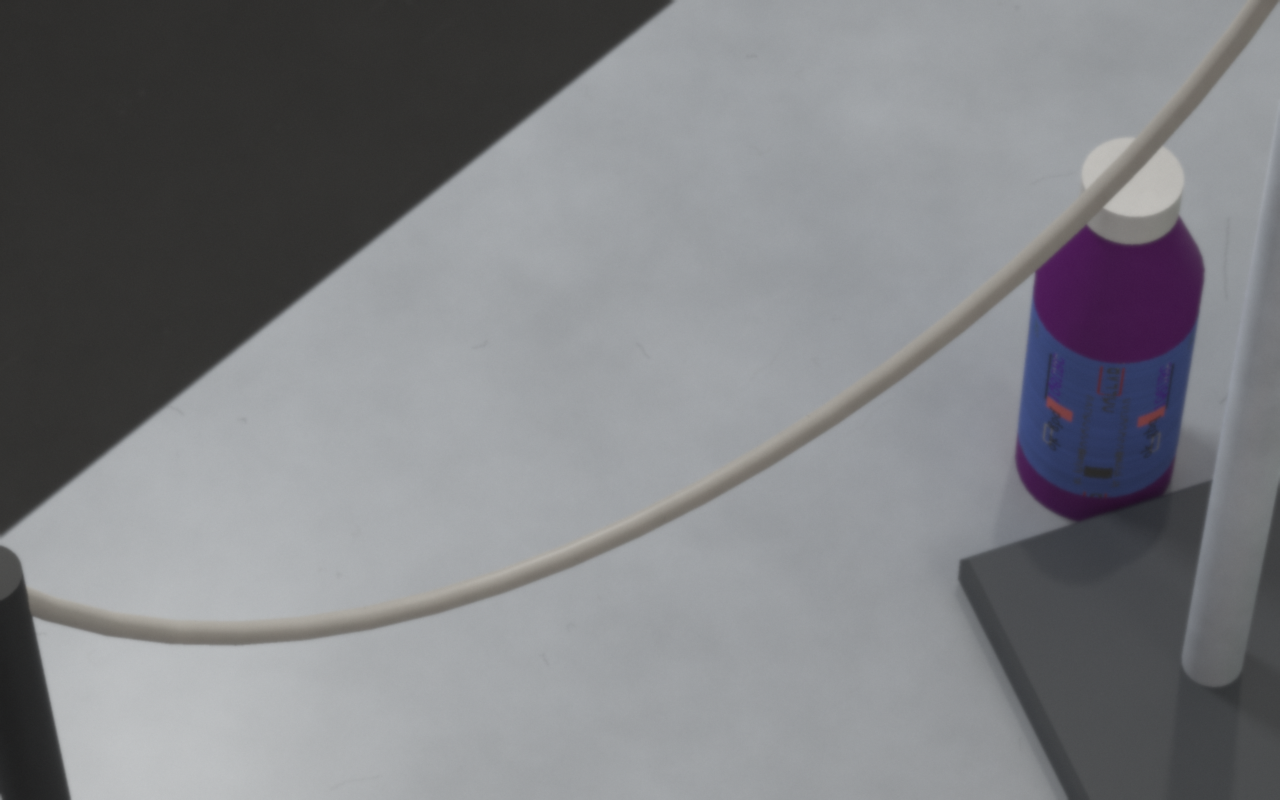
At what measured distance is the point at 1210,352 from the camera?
1.431 meters

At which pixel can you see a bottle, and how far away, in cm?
[1111, 347], 131.6 cm

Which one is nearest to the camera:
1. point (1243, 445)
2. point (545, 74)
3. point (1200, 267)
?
point (1243, 445)

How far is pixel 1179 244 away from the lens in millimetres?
1306

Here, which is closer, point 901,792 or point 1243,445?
point 1243,445

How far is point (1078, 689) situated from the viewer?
133.7 centimetres

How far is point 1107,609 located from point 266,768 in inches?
10.36

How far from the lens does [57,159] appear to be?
2558mm

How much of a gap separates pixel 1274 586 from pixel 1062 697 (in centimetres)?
7.9

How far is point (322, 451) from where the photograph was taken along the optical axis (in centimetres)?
141.0

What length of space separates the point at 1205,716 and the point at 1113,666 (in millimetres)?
32

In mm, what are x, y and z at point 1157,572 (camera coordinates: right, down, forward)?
(161, 54, 1363)

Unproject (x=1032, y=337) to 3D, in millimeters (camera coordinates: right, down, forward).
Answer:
(120, -19, 1346)

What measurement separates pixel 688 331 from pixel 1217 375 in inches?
6.80

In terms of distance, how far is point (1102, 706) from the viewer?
1.334 m

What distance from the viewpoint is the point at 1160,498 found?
4.524ft

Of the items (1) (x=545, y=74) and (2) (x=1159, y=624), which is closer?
(2) (x=1159, y=624)

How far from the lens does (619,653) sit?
136.4cm
